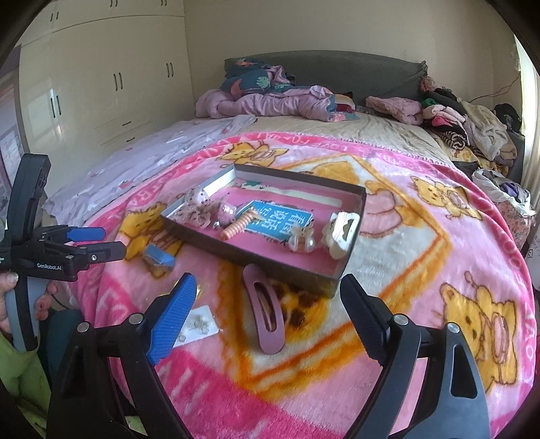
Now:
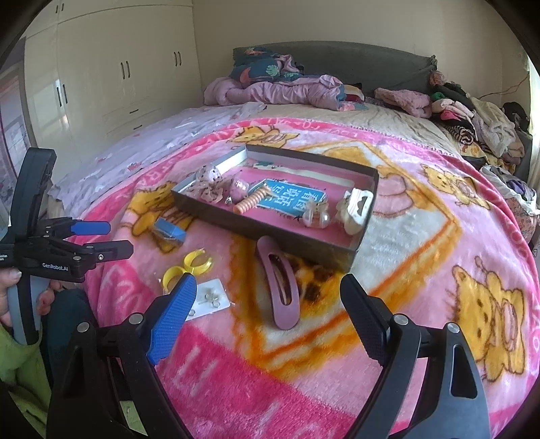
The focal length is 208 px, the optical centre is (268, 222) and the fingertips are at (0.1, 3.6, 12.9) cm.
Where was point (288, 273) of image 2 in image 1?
[273, 301]
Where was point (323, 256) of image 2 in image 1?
[307, 283]
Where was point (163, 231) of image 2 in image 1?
[153, 258]
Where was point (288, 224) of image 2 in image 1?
[273, 249]
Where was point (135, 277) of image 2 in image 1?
[128, 301]
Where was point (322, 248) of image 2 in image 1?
[306, 276]
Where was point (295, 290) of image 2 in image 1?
[279, 317]
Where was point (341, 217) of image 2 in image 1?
[326, 242]
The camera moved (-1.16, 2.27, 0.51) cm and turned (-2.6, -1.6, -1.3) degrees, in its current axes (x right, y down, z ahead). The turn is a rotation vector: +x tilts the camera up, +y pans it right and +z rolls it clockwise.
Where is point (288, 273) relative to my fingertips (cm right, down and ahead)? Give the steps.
In image 1: (273, 301)
Lens distortion: too large to triangulate
Depth by eye ≈ 21.5 cm
Right of the camera ≈ 2.1 cm
Down from the camera ≈ 5.5 cm
Offset = (right, down, depth) − fingertips = (2.1, 5.5, 21.5) − (0.1, 3.6, 12.9) = (2.0, 1.9, 8.6) cm
Between the fingers? no
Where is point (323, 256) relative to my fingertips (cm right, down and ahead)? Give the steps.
In image 1: (307, 283)
Lens distortion: too large to triangulate
Depth by eye ≈ 22.4 cm
Right of the camera ≈ 6.1 cm
Down from the camera ≈ 3.8 cm
Offset = (right, down, depth) − fingertips = (6.1, 3.8, 22.4) − (0.1, 3.6, 12.9) = (6.0, 0.2, 9.5) cm
Between the fingers? no
